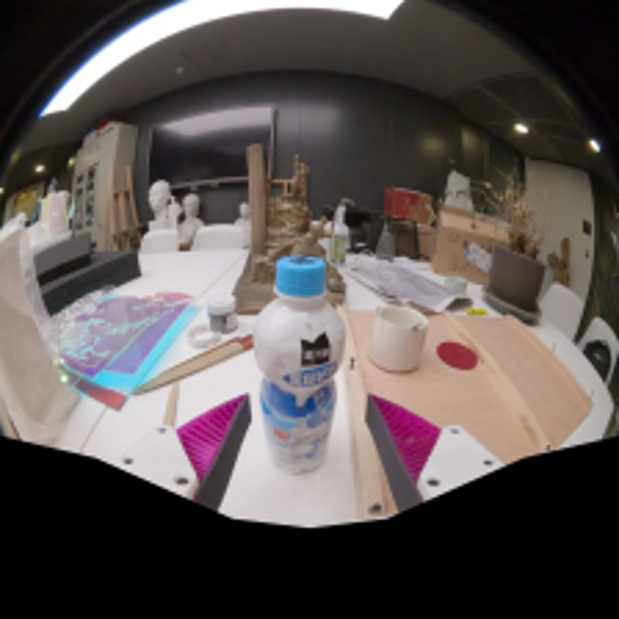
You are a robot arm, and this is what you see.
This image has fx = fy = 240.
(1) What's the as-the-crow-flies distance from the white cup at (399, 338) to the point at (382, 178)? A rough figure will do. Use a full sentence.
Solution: As the crow flies, the white cup at (399, 338) to the point at (382, 178) is 253cm.
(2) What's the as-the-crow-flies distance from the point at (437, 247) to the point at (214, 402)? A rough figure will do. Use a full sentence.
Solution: As the crow flies, the point at (437, 247) to the point at (214, 402) is 98cm.
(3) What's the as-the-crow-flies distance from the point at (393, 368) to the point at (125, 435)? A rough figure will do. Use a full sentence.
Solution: As the crow flies, the point at (393, 368) to the point at (125, 435) is 40cm.
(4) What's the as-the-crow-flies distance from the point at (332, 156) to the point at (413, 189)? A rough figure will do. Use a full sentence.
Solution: As the crow flies, the point at (332, 156) to the point at (413, 189) is 99cm.
